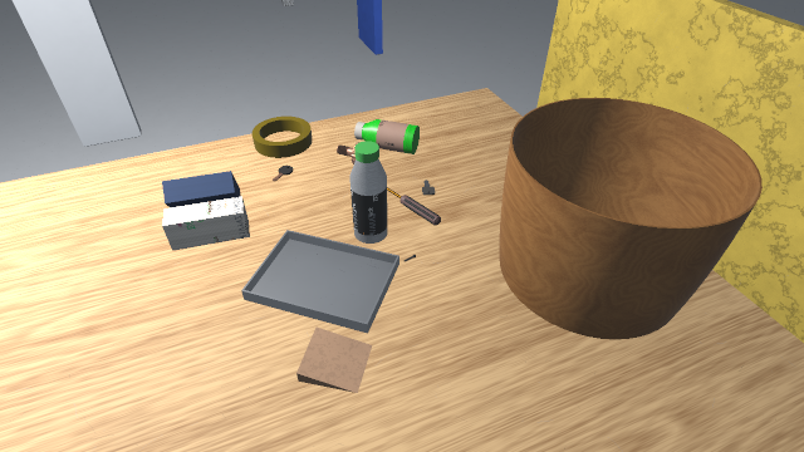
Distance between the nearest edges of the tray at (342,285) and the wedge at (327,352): 0.6 inches
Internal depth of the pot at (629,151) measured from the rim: 7.0 inches
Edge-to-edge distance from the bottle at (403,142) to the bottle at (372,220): 6.7 inches
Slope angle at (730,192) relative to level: 89°
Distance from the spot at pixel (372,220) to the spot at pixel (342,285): 3.8 inches
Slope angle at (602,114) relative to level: 89°
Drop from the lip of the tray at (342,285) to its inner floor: 0.6 inches
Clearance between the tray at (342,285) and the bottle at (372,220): 1.0 inches
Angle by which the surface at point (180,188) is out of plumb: 53°
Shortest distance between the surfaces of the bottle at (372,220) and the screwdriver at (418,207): 1.9 inches
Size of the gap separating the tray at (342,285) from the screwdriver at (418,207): 3.5 inches
